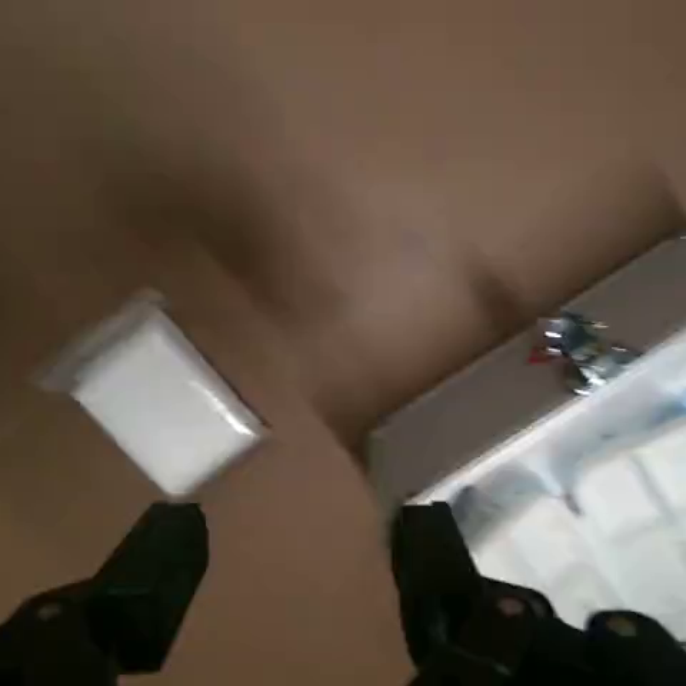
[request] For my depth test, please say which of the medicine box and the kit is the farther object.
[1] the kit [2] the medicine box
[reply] [2]
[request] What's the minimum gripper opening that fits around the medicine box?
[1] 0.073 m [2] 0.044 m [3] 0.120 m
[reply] [1]
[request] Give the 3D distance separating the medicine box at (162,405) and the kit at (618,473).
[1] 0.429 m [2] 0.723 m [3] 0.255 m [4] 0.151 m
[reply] [3]
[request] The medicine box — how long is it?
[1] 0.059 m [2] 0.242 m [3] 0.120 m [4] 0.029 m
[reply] [3]
